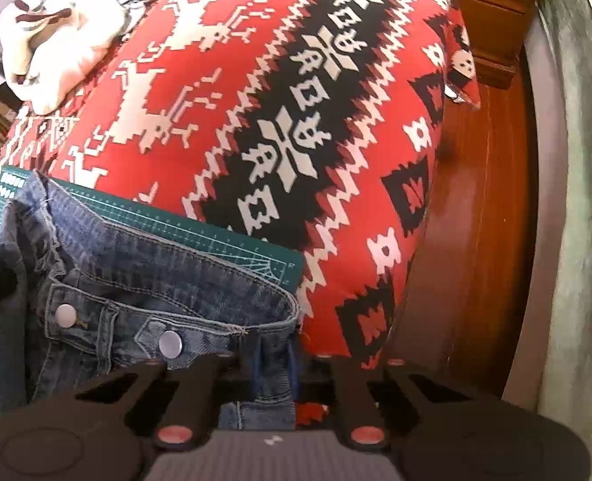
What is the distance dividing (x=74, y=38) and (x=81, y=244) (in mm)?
258

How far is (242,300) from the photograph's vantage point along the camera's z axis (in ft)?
0.592

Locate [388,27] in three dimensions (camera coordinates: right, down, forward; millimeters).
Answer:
(79, -176, 221)

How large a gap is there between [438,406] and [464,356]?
2.088ft

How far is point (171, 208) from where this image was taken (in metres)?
0.219

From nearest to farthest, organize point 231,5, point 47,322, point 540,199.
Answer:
point 47,322 < point 231,5 < point 540,199

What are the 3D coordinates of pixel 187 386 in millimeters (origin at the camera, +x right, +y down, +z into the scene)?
(-26, 35, 71)

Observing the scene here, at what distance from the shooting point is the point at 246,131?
221 millimetres

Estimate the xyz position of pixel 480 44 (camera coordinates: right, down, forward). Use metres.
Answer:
(0.479, -0.503, 0.631)

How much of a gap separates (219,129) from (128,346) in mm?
164

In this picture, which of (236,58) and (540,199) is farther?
(540,199)

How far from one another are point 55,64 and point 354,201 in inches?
13.98

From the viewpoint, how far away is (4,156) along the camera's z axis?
1.062 feet

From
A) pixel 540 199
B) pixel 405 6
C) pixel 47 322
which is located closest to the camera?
pixel 47 322

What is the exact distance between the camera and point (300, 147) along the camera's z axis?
0.209m

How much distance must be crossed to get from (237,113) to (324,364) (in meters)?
0.195

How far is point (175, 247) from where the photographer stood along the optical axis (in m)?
0.183

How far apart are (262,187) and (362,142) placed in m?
0.070

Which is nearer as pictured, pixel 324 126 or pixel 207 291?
pixel 207 291

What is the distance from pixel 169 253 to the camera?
0.183 m

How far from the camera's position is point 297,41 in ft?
0.774

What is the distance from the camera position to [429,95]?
0.198 metres
